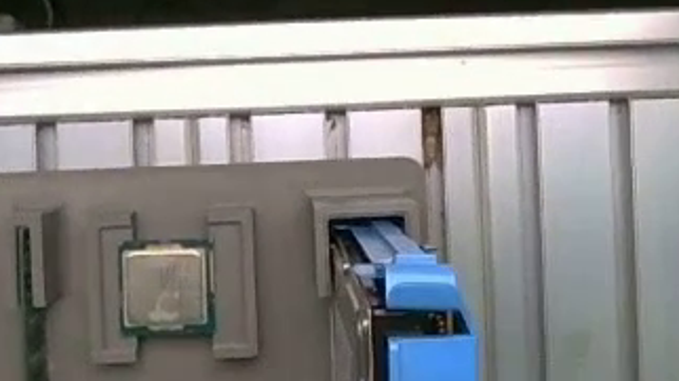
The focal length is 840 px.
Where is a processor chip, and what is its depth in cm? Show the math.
Position in the image: (163, 276)
Edges: (121, 289), (211, 289)
Apparent size = 211 - 121 = 90 px
Real size: about 3.5 cm
Depth = focal length * real size / apparent size = 840 * 3.5 / 90 = 32.7 cm
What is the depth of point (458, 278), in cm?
34.2
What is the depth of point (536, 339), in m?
0.35
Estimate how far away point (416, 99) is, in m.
0.35
